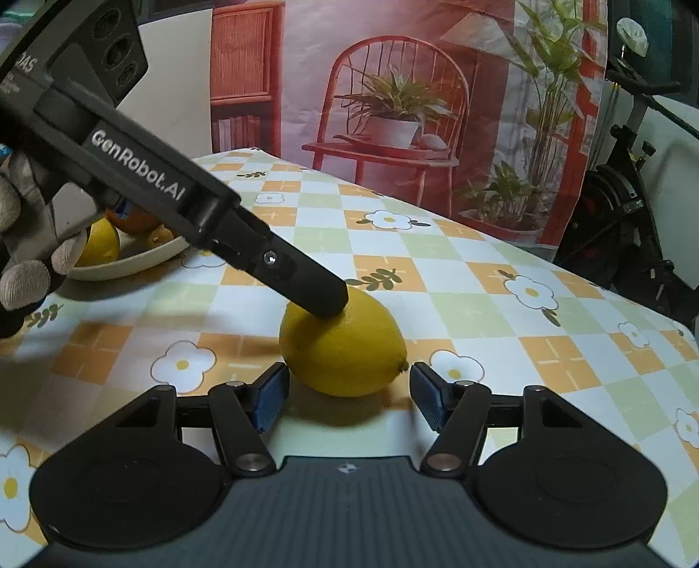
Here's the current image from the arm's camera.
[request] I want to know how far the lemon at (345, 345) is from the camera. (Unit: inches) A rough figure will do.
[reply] 5 inches
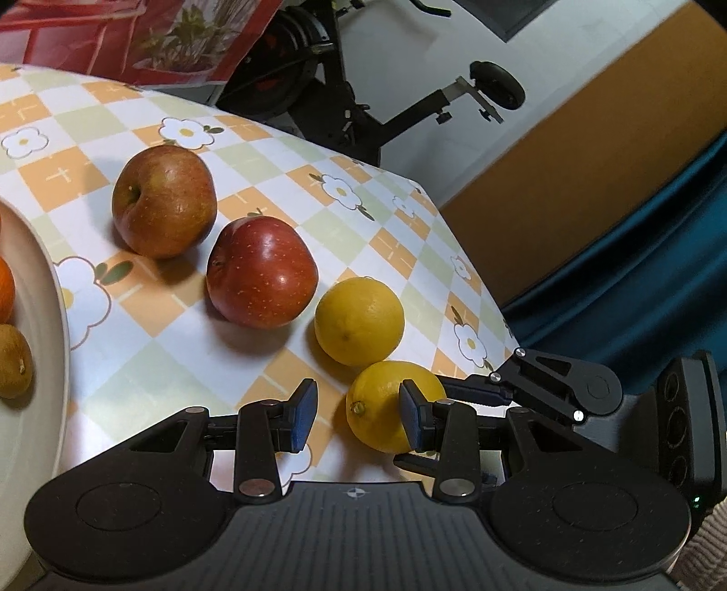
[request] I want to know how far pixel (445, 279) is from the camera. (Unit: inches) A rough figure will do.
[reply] 16 inches
